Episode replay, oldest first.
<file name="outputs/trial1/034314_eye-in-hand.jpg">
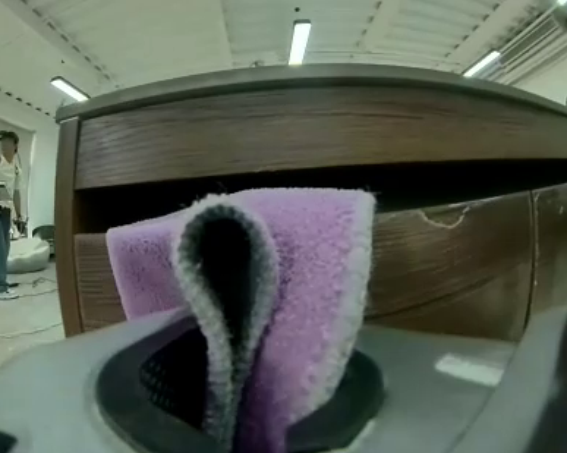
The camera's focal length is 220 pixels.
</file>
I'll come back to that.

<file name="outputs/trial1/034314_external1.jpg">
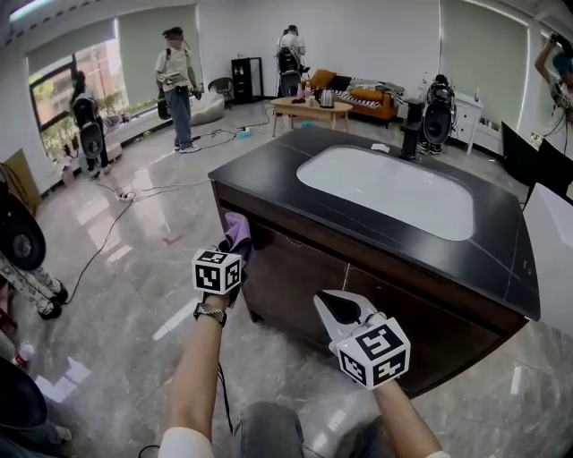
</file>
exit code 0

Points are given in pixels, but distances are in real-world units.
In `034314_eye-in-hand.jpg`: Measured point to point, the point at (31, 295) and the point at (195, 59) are 12 ft apart.
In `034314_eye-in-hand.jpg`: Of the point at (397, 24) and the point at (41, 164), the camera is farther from the point at (41, 164).
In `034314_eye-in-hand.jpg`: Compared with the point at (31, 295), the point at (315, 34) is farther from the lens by 4 ft.
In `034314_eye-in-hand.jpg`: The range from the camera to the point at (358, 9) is 6 ft.
